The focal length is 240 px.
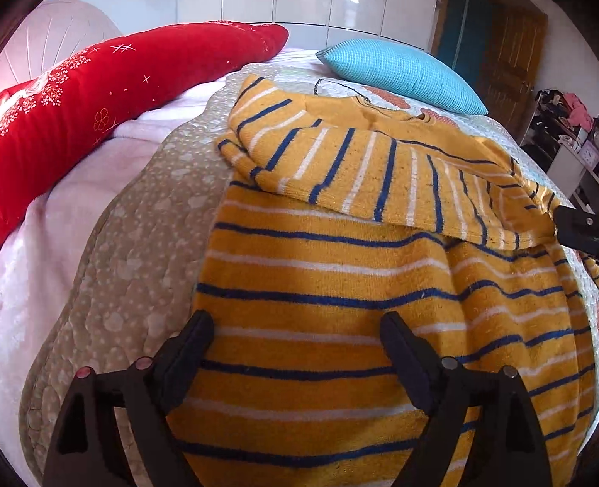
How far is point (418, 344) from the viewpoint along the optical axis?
3.12 inches

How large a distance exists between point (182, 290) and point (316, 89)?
1.332 ft

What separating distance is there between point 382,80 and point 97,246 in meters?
0.574

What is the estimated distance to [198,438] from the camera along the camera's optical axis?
0.069m

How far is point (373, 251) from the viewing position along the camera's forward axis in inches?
5.50

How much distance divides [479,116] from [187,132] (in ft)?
2.657

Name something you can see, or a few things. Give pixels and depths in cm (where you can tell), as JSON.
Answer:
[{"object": "wooden door", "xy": [509, 58]}, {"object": "turquoise cushion", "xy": [399, 74], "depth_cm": 39.1}, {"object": "yellow sweater", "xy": [338, 298], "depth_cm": 11.9}, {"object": "long red pillow", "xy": [87, 106]}, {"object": "quilted bedspread", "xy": [138, 237], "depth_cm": 13.5}]

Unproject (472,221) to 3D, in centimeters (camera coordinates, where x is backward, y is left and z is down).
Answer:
(-14.5, -13.1, -1.7)

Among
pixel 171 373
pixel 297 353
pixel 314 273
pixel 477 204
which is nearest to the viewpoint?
pixel 171 373

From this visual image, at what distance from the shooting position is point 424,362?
0.069 meters

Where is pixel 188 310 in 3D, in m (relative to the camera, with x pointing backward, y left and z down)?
(-0.111, 0.058, 0.035)

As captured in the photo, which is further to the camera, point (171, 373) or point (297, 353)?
point (297, 353)

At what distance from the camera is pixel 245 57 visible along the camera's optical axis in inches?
18.74

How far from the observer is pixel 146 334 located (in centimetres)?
9.8

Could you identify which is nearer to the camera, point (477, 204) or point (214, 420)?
point (214, 420)

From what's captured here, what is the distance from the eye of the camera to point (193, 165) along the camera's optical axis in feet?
0.614

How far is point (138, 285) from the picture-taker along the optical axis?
11.5 centimetres

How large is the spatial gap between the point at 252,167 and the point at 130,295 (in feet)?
0.395
